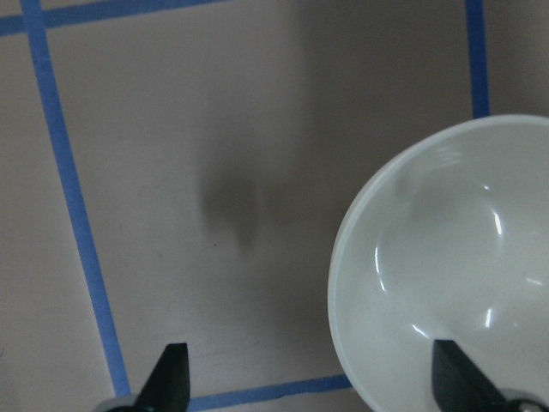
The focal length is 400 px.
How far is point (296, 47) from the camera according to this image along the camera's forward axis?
202mm

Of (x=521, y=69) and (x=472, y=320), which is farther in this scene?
(x=472, y=320)

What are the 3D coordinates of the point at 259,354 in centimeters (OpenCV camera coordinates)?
(-1.3, 8.8, 23.5)

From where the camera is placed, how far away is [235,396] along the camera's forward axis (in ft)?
0.794

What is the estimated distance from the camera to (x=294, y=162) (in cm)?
21.5

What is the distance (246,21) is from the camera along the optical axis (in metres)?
0.200

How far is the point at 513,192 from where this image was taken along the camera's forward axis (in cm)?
21.5

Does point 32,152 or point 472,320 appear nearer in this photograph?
point 32,152

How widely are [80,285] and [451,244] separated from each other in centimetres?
20.8

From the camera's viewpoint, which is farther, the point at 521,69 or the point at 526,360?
the point at 526,360

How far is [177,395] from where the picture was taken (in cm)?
12.2

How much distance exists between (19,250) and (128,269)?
5.8 centimetres

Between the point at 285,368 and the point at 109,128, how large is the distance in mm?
167

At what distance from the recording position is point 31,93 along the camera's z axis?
7.87 inches

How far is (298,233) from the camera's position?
224mm

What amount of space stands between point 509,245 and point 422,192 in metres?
0.060

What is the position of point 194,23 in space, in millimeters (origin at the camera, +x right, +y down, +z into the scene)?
(-43, -90, 200)

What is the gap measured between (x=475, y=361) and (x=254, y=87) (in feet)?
0.649

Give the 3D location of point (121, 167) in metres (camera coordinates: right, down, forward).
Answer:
(-0.084, -0.019, 0.210)

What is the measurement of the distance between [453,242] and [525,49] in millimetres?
108

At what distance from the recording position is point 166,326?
9.04 inches
